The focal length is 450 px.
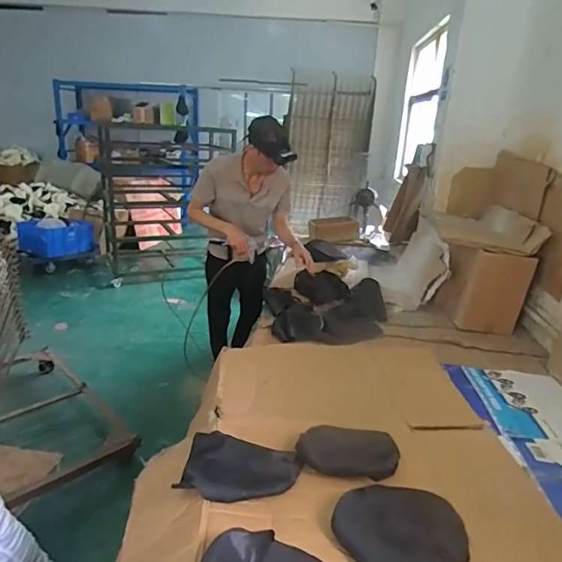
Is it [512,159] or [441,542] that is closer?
[441,542]

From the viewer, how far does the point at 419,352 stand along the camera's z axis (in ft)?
5.467

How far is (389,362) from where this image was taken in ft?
5.125

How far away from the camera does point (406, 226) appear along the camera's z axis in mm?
2817

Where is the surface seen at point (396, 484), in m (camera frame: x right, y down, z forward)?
(0.272, 0.479, 1.069)

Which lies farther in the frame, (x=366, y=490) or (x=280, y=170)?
(x=280, y=170)

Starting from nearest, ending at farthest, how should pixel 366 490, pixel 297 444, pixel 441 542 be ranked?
pixel 441 542
pixel 366 490
pixel 297 444

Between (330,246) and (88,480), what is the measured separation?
1.620m

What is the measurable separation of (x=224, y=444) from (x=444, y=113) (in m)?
2.140

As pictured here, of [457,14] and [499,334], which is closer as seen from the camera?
[499,334]

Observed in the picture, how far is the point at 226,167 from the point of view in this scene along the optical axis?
209.8 centimetres

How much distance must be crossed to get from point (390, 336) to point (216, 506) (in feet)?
3.518

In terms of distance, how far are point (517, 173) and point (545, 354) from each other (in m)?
0.887

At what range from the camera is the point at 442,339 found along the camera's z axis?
187.7 cm

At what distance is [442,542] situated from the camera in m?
0.908

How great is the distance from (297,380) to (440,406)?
439 mm

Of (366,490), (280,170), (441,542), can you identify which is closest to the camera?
(441,542)

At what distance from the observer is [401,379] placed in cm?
146.0

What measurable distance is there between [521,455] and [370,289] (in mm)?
1014

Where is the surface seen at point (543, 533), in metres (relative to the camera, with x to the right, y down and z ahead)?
(0.562, 0.539, 0.970)

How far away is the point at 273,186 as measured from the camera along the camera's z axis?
221.2 centimetres

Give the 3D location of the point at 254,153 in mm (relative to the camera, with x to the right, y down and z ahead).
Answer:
(-119, -569, 2027)

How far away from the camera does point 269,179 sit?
2.176 metres
